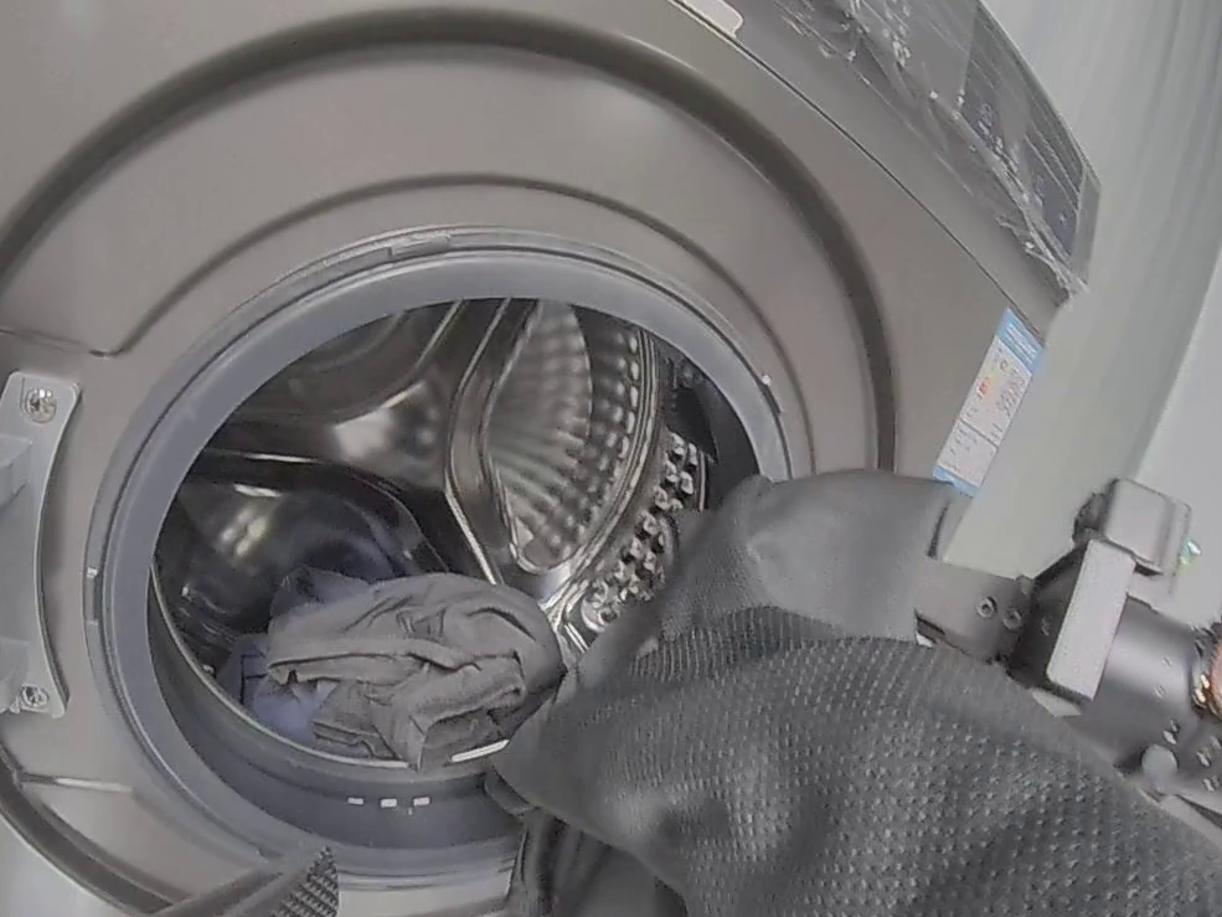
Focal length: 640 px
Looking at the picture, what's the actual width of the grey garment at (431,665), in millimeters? 161 mm.
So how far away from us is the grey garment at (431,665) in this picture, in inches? 15.9 in.
